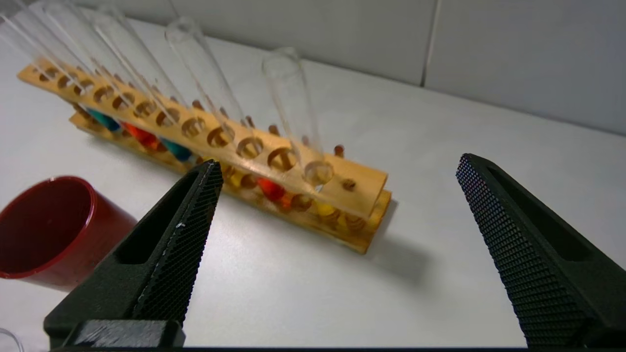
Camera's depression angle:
56 deg
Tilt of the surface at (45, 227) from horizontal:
83 deg
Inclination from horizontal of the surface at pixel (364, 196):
4 deg
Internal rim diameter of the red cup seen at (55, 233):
3 in
